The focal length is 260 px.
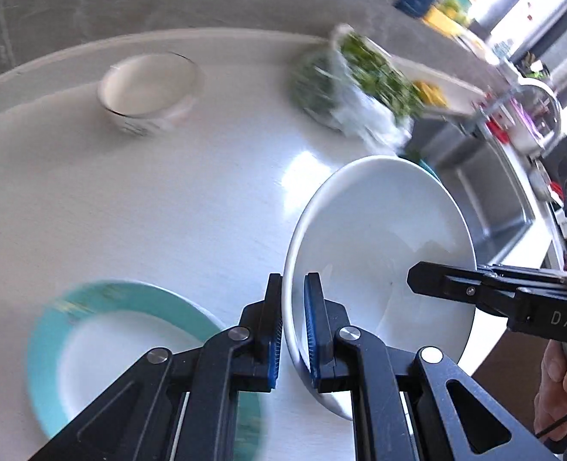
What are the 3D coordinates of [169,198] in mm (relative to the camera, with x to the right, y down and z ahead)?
(-111, -30, 239)

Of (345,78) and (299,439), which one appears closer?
(299,439)

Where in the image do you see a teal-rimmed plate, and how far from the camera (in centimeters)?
[87,326], 16.8 centimeters

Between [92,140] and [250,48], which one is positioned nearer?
[92,140]

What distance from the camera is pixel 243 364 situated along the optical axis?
0.211 feet

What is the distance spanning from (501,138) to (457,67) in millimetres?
442

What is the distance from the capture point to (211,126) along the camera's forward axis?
0.942ft

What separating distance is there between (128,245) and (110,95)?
6.80 inches

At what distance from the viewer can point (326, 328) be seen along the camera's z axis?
7.4cm

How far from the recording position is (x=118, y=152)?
0.24m

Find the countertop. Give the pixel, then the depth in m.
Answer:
[130, 206], 0.223 m

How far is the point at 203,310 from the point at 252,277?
0.05m

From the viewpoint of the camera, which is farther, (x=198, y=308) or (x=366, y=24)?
(x=366, y=24)

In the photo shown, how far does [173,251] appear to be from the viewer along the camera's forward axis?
22.0 centimetres

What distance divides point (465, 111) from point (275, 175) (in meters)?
0.75

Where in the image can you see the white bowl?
(379, 266)

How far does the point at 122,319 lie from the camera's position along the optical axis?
0.18 meters

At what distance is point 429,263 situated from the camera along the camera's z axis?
0.401 ft

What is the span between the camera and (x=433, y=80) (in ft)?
1.60

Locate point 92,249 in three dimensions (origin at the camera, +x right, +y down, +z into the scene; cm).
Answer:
(-17.5, 2.0, 19.6)
